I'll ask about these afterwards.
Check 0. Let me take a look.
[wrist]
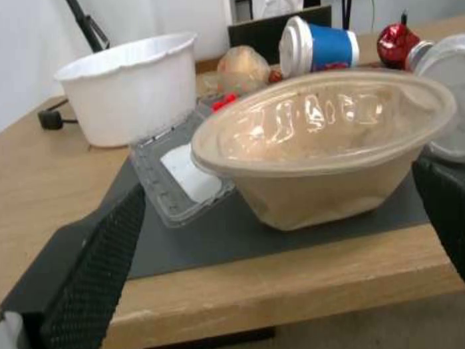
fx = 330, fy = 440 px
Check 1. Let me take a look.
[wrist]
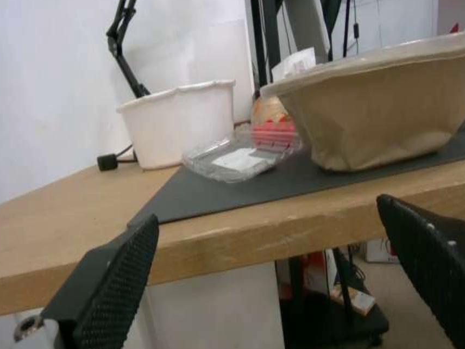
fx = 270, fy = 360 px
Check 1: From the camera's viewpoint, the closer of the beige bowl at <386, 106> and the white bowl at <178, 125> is the beige bowl.
